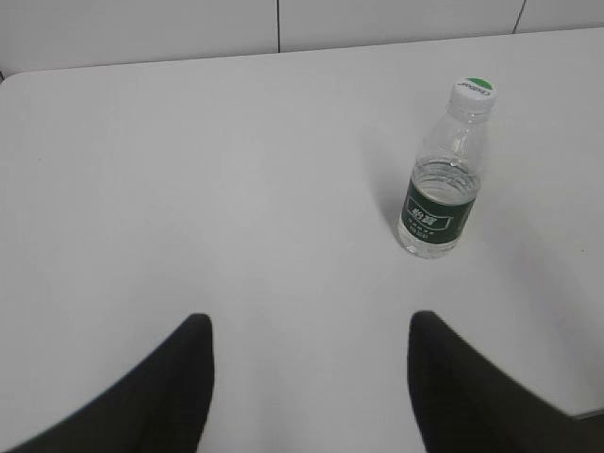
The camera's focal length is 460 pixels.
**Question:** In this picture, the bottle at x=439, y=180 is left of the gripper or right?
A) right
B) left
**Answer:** A) right

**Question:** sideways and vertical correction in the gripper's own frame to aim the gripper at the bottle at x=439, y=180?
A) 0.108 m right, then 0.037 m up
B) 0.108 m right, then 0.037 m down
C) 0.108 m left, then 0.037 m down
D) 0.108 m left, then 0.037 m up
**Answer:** B) 0.108 m right, then 0.037 m down

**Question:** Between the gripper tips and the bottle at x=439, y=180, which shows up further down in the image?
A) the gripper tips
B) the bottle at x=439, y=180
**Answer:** A) the gripper tips

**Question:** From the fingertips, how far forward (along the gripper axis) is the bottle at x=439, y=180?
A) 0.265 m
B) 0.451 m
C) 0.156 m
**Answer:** A) 0.265 m

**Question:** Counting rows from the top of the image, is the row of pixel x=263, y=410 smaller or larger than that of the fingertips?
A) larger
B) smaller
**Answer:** A) larger

